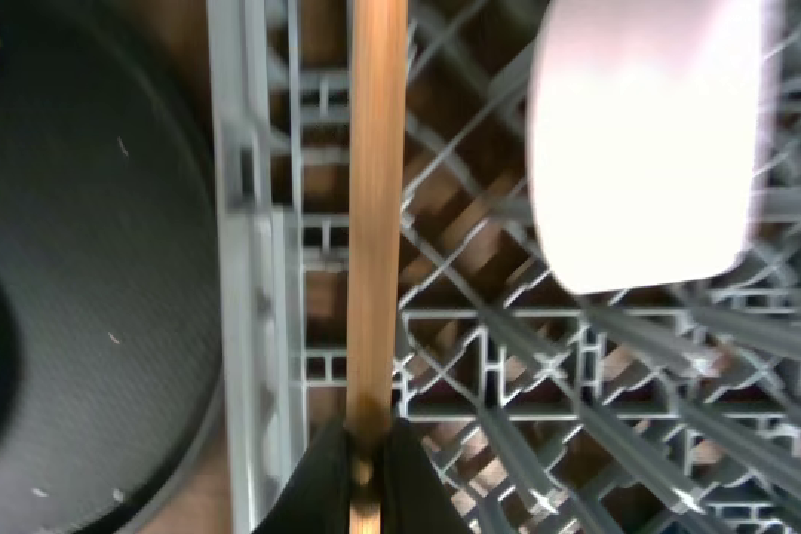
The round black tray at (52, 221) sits 241 mm from the gripper's fingertips.
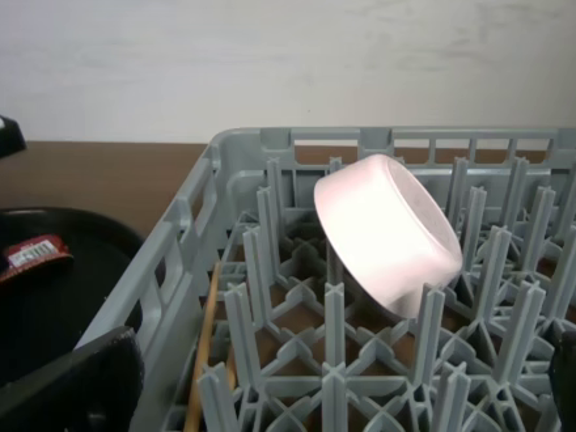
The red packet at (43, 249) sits 408 mm from the gripper's fingertips.
